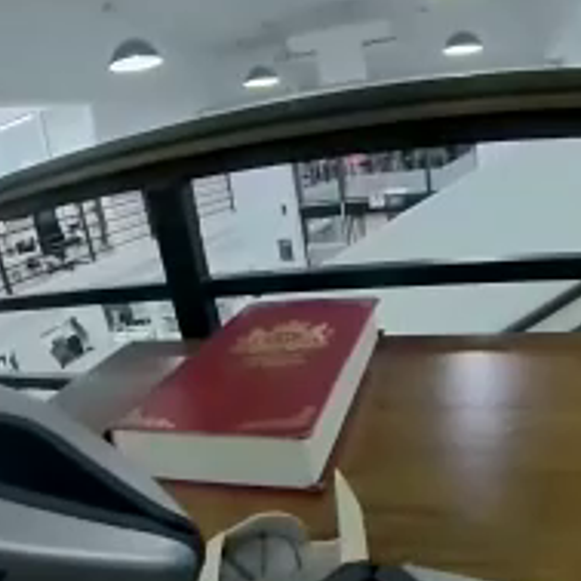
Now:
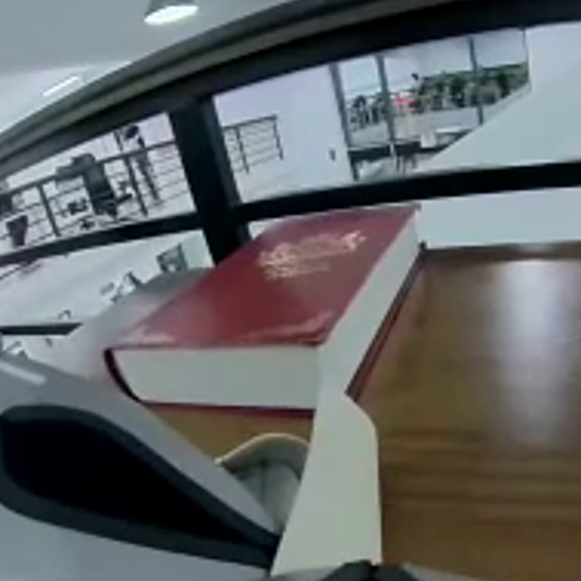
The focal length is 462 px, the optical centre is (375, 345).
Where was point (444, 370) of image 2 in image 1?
[406, 455]
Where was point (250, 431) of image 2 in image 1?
[247, 509]
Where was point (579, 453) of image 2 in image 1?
[518, 528]
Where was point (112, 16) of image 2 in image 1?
[75, 59]
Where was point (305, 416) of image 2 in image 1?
[292, 495]
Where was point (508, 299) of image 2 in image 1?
[459, 388]
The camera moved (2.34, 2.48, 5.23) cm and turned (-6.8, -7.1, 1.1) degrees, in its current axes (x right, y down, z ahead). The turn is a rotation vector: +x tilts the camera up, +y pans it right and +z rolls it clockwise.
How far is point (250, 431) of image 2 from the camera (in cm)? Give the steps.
Same point in image 1: (247, 509)
Lens distortion: too large to triangulate
Estimated depth ≈ 26.3 cm
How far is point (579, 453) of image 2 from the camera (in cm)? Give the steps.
Same point in image 1: (518, 528)
Lens distortion: too large to triangulate
Estimated depth ≈ 20.0 cm
